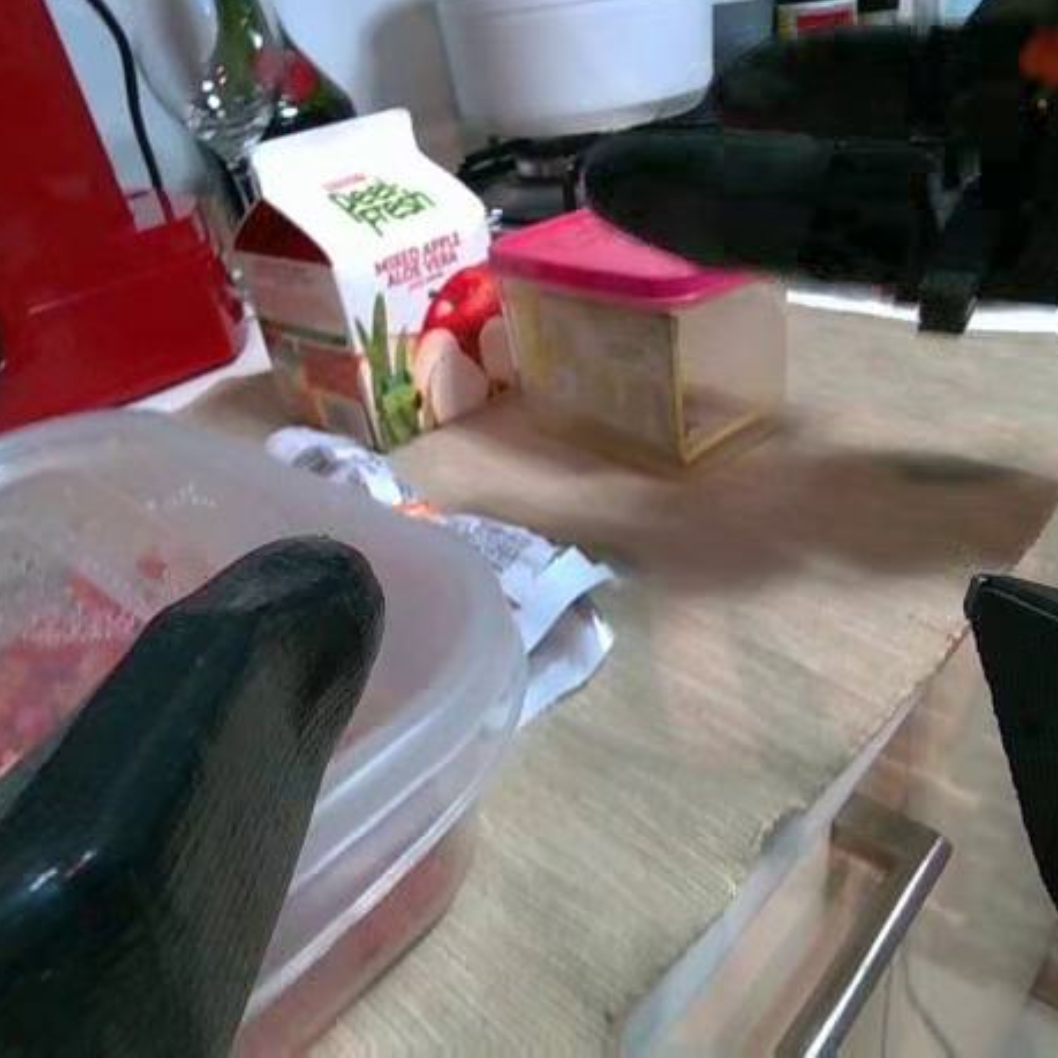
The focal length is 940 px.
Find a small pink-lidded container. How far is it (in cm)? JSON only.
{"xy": [651, 353], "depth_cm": 27.4}
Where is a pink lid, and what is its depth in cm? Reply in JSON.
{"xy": [572, 252], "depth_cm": 28.9}
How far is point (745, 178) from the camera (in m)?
0.187
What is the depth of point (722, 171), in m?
0.188
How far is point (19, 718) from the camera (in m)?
0.160
